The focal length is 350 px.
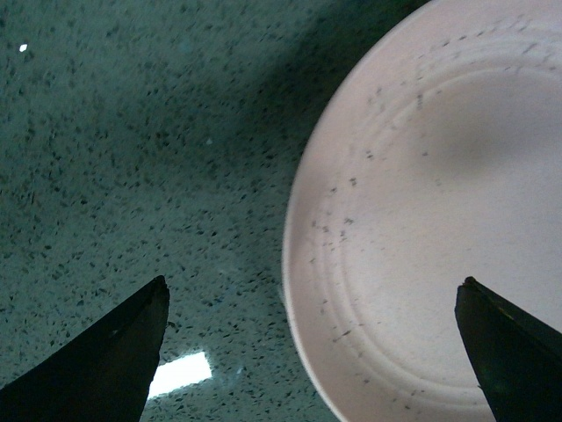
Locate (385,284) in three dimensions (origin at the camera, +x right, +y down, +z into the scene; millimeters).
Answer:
(50, 32, 167)

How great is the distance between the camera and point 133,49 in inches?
5.67

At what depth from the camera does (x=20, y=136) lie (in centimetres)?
14.3

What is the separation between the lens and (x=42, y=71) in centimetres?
14.1

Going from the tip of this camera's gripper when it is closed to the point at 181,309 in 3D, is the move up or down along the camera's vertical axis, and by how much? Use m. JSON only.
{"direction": "down", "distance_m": 0.021}

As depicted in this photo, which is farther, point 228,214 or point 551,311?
point 551,311

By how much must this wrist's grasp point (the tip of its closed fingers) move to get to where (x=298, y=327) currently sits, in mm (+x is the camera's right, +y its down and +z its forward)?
(-2, 22, 35)

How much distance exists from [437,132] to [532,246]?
2.99 inches

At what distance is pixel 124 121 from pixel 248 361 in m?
0.121

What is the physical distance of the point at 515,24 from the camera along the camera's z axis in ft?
0.489

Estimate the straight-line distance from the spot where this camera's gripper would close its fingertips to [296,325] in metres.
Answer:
0.040

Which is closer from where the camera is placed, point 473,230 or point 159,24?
point 159,24

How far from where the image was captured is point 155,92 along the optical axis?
0.147 metres

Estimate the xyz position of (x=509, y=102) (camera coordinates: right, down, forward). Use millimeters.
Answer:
(108, -54, 164)

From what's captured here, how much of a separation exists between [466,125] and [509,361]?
11.8cm

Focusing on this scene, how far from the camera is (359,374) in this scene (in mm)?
166

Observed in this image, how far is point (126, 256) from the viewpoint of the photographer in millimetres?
152

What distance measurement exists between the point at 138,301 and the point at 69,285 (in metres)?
0.088

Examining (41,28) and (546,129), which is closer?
(41,28)

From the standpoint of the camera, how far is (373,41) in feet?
0.512

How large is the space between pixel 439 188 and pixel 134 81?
5.66 inches

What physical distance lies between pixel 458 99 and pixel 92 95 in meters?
0.161

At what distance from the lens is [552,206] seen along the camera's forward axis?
0.171 metres

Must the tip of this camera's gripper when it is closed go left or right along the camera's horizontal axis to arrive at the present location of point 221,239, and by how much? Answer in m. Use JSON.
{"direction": "left", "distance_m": 0.035}

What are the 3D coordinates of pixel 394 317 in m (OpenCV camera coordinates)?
(0.055, 0.049, 0.169)
